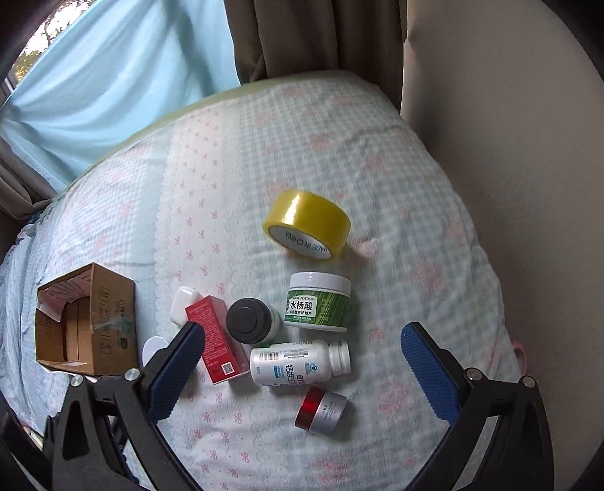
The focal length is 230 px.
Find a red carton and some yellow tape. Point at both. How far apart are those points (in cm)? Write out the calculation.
Red carton: at (225, 358), depth: about 23.7 cm
Yellow tape: at (305, 222), depth: about 22.2 cm
Gap in the image plane: about 17.4 cm
Depth gap = 23.7 - 22.2 = 1.5 cm
Total distance = sqrt(gap in the image plane^2 + depth gap^2) = sqrt(17.4^2 + 1.5^2) = 17.5 cm
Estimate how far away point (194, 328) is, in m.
0.102
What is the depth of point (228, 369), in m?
0.232
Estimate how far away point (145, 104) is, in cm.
59.1
